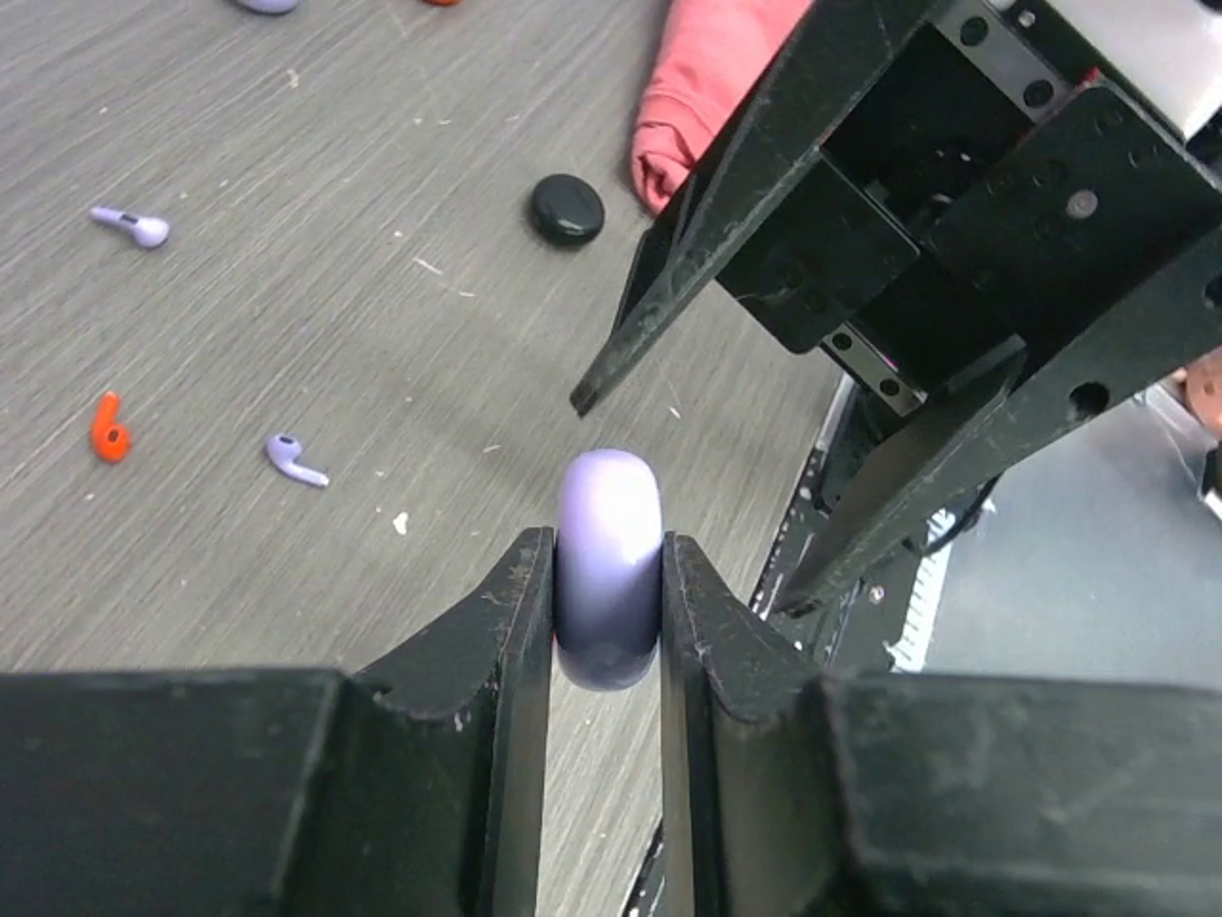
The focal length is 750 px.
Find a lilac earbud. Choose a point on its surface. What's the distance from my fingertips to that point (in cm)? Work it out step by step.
Where the fingertips would meet: pixel (600, 547), depth ≈ 14.9 cm
Lilac earbud: pixel (149, 230), depth ≈ 35.4 cm
Ahead = object depth − fingertip depth = 35.4 − 14.9 = 20.5 cm
Right of the fingertips ≈ -21.8 cm
Down from the fingertips ≈ -12.7 cm
Straight-line distance = √(ahead² + right² + down²) = √(20.5² + (-21.8)² + (-12.7)²) = 32.5 cm
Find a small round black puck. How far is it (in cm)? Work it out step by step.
Position in the image: (566, 209)
Edge pixels: (529, 210), (604, 210)
Apparent size = 604 − 529 = 75 px
Actual size ≈ 4.8 cm
Depth = focal length × actual size / apparent size = 750 × 4.8 / 75 = 48.0 cm
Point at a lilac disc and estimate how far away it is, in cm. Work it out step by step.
Position in the image: (608, 539)
Edge pixels: (604, 690), (613, 452)
Apparent size = √((613 − 604)² + (690 − 452)²) = 238 px
Actual size ≈ 4.6 cm
Depth = focal length × actual size / apparent size = 750 × 4.6 / 238 = 14.5 cm
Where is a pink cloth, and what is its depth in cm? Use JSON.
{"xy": [718, 42], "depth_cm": 53.4}
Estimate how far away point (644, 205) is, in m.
0.520
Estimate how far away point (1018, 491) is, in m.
0.590
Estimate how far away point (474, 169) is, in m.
0.466
